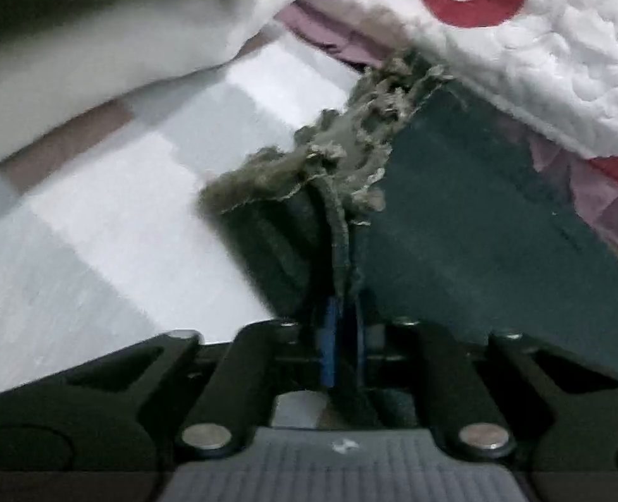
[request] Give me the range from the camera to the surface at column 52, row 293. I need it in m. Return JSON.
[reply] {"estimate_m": 0.146}
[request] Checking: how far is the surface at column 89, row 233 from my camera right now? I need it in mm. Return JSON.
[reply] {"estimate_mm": 165}
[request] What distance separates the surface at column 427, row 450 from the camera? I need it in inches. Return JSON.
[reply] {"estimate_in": 2.4}
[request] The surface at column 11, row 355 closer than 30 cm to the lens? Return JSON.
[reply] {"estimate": true}
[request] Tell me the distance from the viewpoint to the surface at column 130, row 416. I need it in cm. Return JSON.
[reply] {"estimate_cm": 6.7}
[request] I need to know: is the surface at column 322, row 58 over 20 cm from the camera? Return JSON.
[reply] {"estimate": true}
